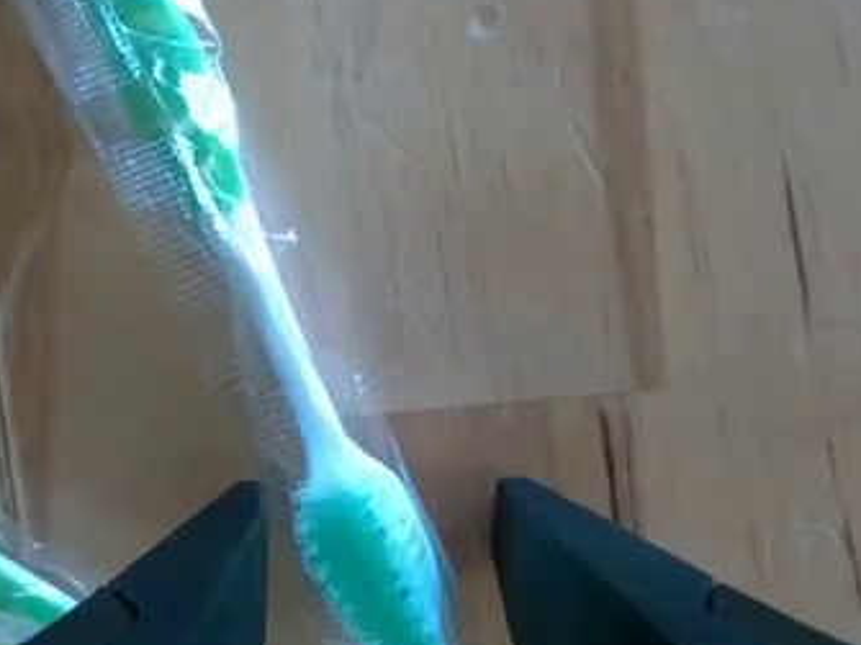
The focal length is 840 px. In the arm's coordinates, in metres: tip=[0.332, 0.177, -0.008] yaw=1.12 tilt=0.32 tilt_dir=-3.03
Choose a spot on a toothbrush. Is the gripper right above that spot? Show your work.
Toothbrush: pixel (366, 543)
Going straight down, the gripper lands at: (399, 504)
Error right in the picture ~ -0.003 m
Error up in the picture ~ -0.001 m
Picture right, in the arm's axes = (cos(yaw), sin(yaw)) = (cos(1.12), sin(1.12)) = (0.436, 0.900)
Picture up, in the arm's axes = (-sin(yaw), cos(yaw)) = (-0.900, 0.436)
Move = error right * picture right + error up * picture up = -0.003 * (0.436, 0.900) + (-0.001) * (-0.900, 0.436) = (0.000, -0.003) m
New position = tip + move = (0.332, 0.177) + (0.000, -0.003) = (0.332, 0.174) m
Distance to move = sqrt(0.000**2 + (-0.003)**2) = 0.003 m
Lined up (within 0.02 m)? 0.003 < 0.02, so yes
